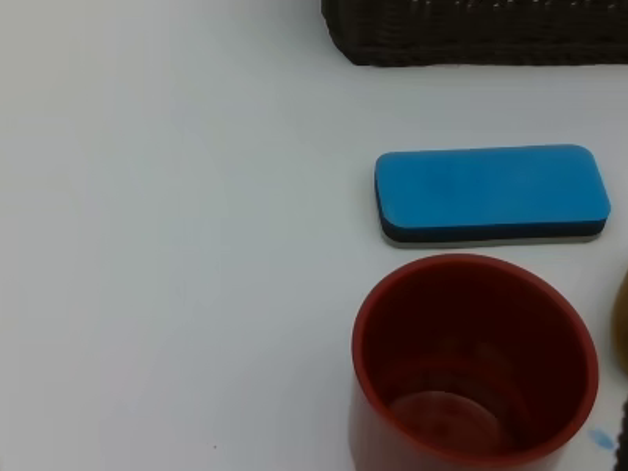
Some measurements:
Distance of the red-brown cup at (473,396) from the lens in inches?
16.2 in
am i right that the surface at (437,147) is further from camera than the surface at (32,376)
yes
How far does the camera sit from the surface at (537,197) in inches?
18.6 in
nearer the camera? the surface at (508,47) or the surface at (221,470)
the surface at (221,470)
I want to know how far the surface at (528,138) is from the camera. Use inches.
20.4 in
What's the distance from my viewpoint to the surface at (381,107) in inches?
20.8 in
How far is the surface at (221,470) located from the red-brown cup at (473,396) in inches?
4.3 in
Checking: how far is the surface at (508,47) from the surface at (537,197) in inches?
4.2 in
